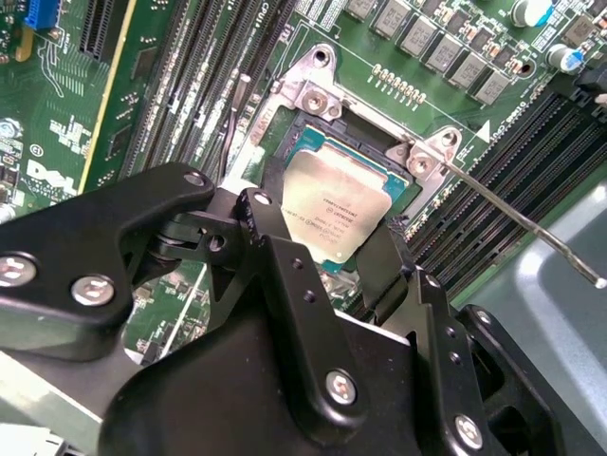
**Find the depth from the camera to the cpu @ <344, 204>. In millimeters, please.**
Around 147 mm

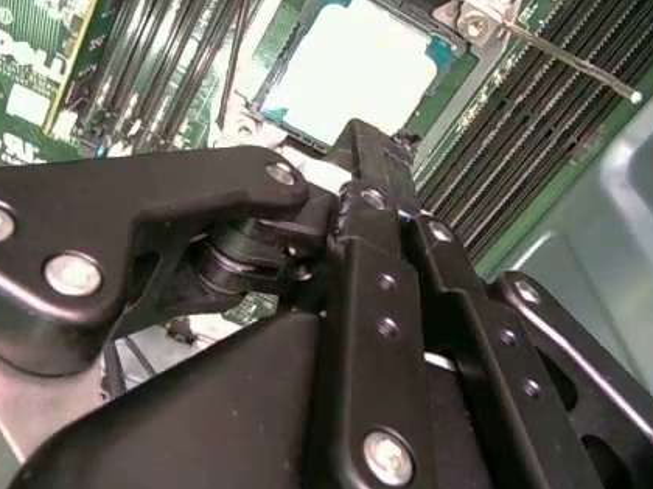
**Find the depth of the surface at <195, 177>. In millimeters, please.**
Around 96 mm

